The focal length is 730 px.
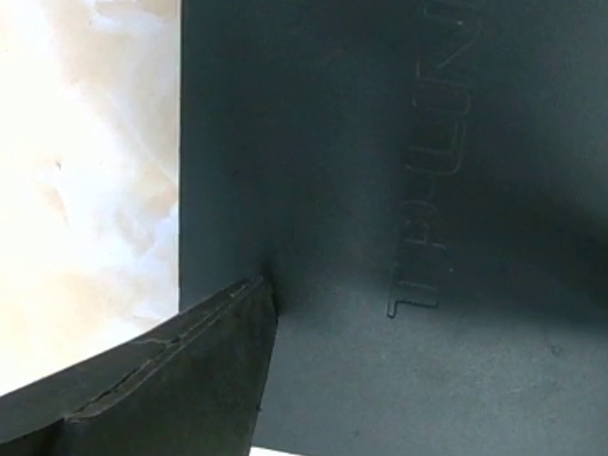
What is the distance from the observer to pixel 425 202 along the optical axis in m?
0.139

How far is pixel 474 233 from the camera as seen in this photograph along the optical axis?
13.8 cm

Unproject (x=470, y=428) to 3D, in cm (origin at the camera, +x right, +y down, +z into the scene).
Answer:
(3.6, 4.4, 15.7)

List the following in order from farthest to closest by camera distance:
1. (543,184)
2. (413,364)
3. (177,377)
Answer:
1. (413,364)
2. (543,184)
3. (177,377)

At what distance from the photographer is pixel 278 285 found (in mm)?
154

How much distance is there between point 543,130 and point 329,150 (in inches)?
1.59

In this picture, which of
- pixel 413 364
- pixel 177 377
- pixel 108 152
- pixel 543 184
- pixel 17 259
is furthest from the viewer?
pixel 17 259

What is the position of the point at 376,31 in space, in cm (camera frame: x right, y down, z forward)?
(1.3, -3.5, 12.9)

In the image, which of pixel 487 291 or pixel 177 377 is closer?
pixel 177 377

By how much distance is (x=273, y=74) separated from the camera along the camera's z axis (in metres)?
0.138

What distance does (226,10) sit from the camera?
13.6 centimetres

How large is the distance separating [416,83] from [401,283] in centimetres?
4.1

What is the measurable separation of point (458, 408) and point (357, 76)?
74 millimetres

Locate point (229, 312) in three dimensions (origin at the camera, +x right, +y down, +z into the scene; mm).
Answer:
(-12, 14, 130)

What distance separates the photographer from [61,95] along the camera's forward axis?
0.599 feet

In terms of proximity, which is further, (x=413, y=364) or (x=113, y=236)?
(x=113, y=236)

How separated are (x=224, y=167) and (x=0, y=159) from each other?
0.241 ft

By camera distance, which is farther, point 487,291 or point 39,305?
point 39,305

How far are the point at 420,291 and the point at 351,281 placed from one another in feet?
0.046

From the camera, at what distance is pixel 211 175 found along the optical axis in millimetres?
149

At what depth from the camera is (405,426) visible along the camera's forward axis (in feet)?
0.527

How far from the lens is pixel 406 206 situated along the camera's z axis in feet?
0.459
